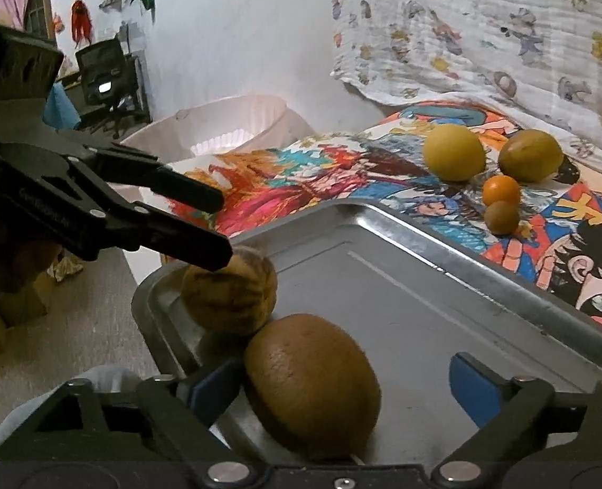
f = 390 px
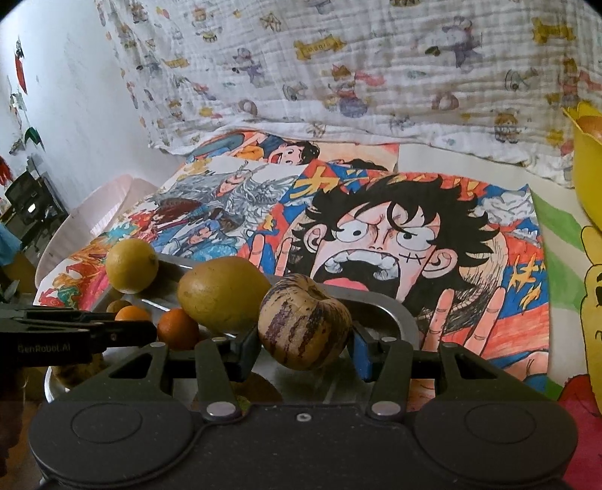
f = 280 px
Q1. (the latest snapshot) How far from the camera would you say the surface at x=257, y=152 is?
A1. 41.8 centimeters

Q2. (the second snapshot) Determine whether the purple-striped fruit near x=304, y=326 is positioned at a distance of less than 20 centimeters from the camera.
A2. yes

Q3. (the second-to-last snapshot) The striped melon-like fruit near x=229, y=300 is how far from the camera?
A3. 20.0 centimeters

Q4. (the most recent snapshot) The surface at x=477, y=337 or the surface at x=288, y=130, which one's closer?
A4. the surface at x=477, y=337

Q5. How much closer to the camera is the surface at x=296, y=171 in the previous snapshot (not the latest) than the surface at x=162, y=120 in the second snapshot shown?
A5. 15.5 centimeters

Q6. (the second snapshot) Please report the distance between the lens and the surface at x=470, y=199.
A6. 23.7 centimeters

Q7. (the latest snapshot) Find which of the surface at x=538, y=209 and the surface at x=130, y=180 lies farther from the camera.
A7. the surface at x=130, y=180

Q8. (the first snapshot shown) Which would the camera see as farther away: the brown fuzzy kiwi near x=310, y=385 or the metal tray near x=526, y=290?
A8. the metal tray

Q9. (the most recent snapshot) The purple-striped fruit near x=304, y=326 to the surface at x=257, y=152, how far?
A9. 37.0 centimeters

